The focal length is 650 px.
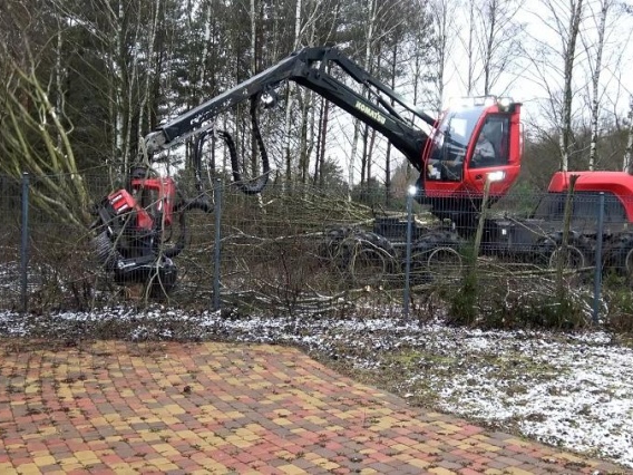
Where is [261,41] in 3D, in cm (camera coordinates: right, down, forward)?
(-212, -753, 2519)

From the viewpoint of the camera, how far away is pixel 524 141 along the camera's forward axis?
13.1m

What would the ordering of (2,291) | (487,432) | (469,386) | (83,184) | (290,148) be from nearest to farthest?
(487,432), (469,386), (2,291), (83,184), (290,148)

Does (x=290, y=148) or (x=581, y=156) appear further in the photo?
(x=581, y=156)

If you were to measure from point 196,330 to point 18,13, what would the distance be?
1234cm

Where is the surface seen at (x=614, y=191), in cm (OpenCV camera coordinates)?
(581, -90, 1270)

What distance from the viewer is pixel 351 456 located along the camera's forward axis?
440 cm

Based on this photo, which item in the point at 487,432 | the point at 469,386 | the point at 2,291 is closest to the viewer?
the point at 487,432

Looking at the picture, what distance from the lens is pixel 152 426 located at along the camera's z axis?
489cm

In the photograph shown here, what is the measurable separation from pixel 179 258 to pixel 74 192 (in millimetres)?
3349

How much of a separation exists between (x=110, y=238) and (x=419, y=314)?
4.39 meters

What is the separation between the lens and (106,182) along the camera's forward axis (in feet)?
31.9

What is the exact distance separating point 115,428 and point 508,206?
8681 mm

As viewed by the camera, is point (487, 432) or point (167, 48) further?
point (167, 48)

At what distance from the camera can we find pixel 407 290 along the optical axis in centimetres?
911

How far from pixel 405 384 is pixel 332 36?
21583mm

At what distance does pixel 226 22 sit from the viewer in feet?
80.7

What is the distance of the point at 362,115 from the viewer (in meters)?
12.0

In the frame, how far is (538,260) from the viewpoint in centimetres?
1028

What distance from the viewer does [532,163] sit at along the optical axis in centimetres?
3425

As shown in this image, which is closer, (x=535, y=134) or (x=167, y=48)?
(x=167, y=48)

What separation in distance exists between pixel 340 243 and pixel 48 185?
5445 millimetres

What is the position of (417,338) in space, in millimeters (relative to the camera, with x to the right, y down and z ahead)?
(1242, 1242, 8044)
